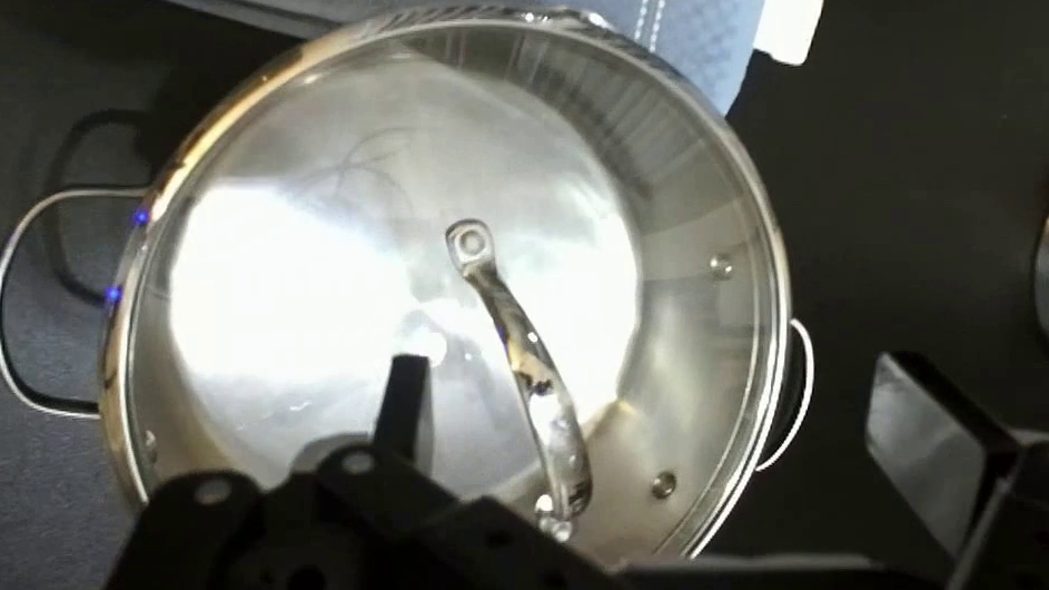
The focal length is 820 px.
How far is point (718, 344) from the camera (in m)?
0.370
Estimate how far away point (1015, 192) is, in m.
0.508
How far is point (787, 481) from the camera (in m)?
0.502
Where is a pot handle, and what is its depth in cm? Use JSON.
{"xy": [556, 430], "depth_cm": 24.7}
